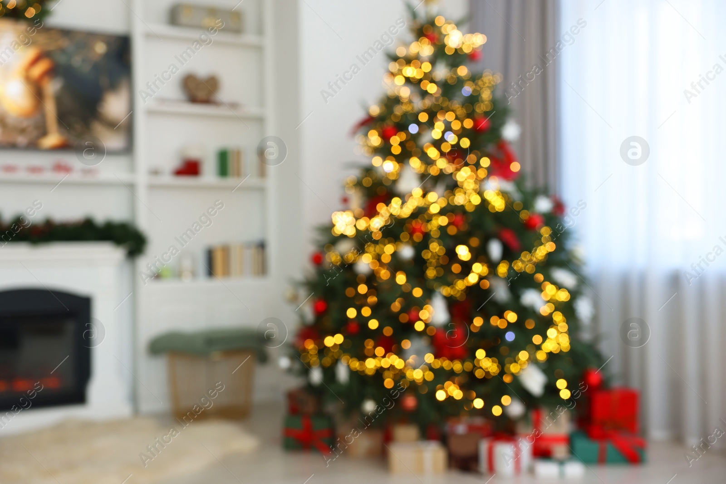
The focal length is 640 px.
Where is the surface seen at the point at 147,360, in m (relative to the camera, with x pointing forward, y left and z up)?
(4.21, 1.42, -0.78)

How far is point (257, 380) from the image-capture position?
14.7 feet

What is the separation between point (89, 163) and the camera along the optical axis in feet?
13.6

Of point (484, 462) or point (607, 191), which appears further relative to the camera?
point (607, 191)

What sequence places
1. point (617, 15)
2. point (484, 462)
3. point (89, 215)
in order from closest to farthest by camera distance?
point (484, 462), point (617, 15), point (89, 215)

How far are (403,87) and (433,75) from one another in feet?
0.54

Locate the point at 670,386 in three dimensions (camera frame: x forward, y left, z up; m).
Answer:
(3.34, -1.60, -0.75)

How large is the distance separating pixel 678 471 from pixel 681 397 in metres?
0.54

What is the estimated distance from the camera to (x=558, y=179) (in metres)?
3.93

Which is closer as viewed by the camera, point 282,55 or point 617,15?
point 617,15

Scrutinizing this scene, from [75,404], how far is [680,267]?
3.51 meters

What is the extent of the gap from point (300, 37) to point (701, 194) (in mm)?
2556

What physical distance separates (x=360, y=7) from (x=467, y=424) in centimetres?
280

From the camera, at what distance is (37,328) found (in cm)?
382

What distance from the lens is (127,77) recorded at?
4176mm

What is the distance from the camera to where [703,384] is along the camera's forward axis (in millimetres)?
3166

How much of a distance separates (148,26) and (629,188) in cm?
316

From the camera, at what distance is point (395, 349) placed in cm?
303

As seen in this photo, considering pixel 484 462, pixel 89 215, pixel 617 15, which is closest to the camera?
pixel 484 462

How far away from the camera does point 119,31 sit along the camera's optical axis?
423 centimetres

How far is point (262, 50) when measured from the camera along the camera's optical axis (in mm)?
4688

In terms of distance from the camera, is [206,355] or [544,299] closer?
[544,299]

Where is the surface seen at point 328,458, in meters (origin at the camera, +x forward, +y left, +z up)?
(3.10, 0.17, -1.05)
